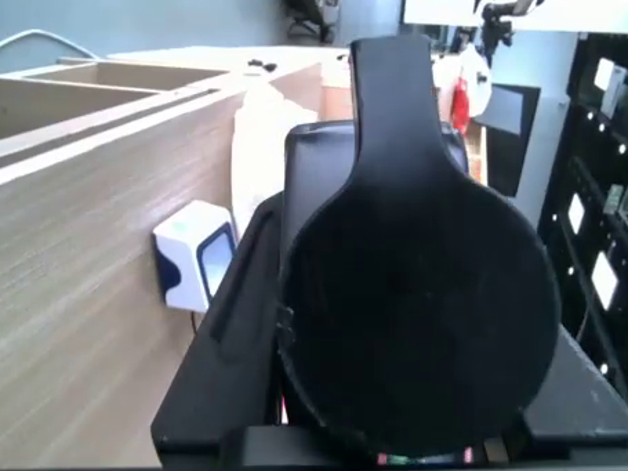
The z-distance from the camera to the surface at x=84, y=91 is 85 centimetres.
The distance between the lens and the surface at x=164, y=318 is 59 centimetres.
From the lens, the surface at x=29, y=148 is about 46 centimetres away.
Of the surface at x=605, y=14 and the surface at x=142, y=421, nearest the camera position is the surface at x=142, y=421.
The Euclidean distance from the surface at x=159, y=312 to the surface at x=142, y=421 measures 14 centimetres.
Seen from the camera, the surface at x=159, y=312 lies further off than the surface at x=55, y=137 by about 9 centimetres.
